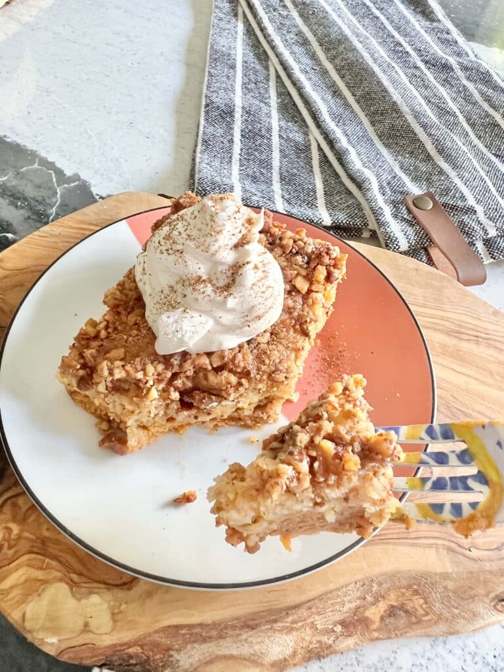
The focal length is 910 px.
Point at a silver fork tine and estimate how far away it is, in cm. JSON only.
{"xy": [433, 484], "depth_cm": 30.0}
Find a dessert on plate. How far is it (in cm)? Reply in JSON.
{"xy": [203, 325], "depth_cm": 30.7}
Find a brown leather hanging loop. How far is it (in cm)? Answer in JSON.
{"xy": [446, 241], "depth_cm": 40.1}
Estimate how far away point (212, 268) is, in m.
0.311
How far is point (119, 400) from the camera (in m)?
0.307
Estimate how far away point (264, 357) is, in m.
0.314
